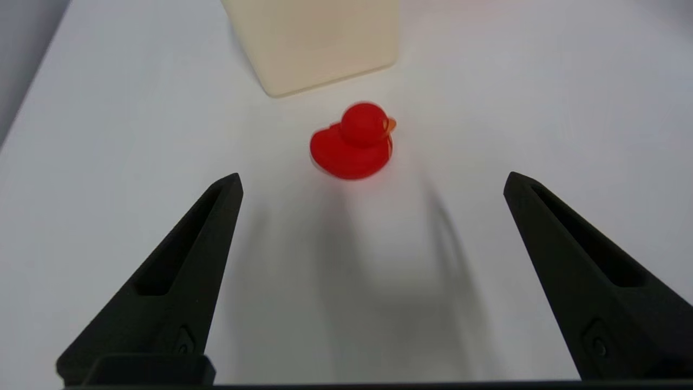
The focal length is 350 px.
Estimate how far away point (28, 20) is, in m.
0.411
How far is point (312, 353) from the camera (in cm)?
17.5
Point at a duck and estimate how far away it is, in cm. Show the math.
Pixel: (355, 142)
Opposite edges: (323, 170), (391, 118)
Apparent size = √((391 − 323)² + (170 − 118)²) = 86 px
Actual size ≈ 5.3 cm
Distance from the camera = focal length × actual size / apparent size = 350 × 5.3 / 86 = 21.6 cm
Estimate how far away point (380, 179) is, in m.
0.224
